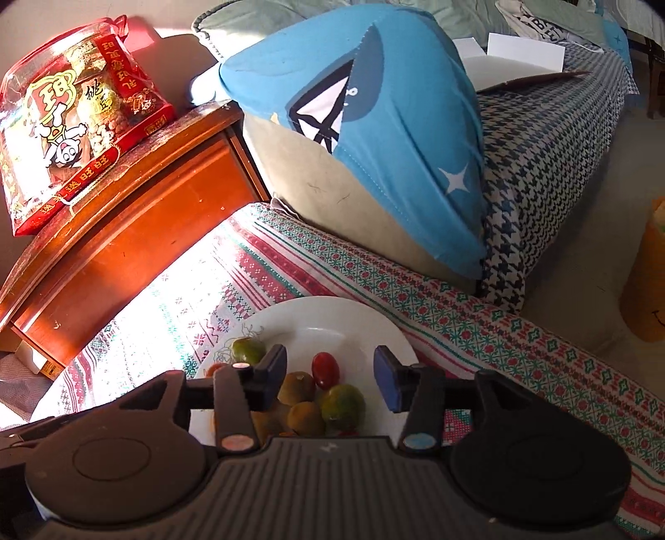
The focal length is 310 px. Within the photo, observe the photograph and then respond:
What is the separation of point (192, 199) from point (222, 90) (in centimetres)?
15.5

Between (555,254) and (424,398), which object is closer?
(424,398)

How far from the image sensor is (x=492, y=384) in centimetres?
7.7

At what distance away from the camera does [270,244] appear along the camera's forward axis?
370 mm

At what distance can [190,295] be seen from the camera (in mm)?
361

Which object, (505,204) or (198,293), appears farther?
(198,293)

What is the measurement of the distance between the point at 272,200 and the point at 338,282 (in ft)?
0.649

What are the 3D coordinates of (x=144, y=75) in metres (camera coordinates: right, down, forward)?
(-0.330, -0.367, 0.394)

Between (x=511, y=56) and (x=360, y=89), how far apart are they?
0.800 m

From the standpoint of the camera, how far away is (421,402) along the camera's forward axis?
0.072 m

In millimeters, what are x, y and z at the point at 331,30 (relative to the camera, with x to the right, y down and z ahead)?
(3, -167, 158)

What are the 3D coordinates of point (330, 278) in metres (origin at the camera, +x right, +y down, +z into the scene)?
(0.002, -0.001, 0.297)

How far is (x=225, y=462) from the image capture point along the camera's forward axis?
0.049m

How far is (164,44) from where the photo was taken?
489mm

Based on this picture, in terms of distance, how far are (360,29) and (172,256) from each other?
1.217ft

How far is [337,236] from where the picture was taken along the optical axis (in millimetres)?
358

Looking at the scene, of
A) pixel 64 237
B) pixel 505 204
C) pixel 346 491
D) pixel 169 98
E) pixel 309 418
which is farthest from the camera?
pixel 169 98

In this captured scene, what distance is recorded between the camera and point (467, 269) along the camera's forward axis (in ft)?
0.813

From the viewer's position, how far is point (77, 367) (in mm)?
328

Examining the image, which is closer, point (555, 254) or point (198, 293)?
point (198, 293)

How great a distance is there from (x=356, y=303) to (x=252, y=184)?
0.271m

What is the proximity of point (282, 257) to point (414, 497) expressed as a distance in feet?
1.054

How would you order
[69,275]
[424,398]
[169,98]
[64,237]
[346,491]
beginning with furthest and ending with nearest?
[169,98] > [69,275] > [64,237] > [424,398] > [346,491]
